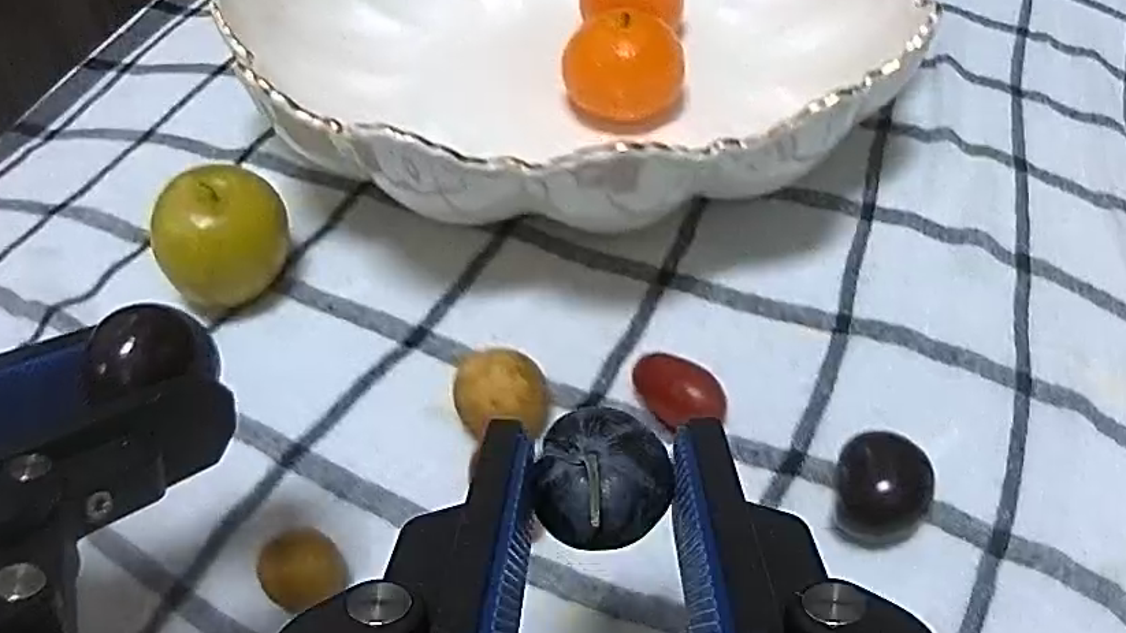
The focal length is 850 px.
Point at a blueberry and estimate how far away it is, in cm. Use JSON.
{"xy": [601, 480], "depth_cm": 11.2}
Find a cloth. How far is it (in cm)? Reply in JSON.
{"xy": [1041, 270], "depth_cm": 26.0}
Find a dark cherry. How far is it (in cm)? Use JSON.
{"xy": [881, 473], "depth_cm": 19.3}
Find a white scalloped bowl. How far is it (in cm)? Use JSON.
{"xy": [396, 36], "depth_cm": 37.3}
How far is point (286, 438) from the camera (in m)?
0.231
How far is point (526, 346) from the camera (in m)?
0.256
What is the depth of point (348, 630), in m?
0.072
